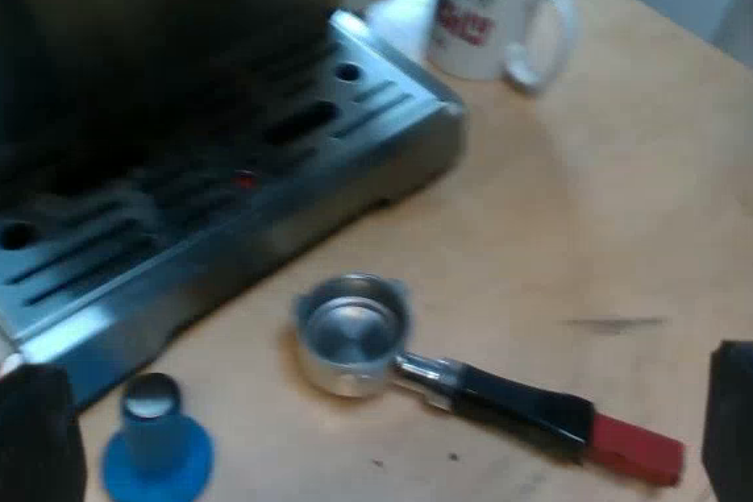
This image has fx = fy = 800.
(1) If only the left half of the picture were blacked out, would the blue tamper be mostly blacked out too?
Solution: Yes
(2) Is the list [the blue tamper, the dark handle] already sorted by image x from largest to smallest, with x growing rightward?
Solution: No
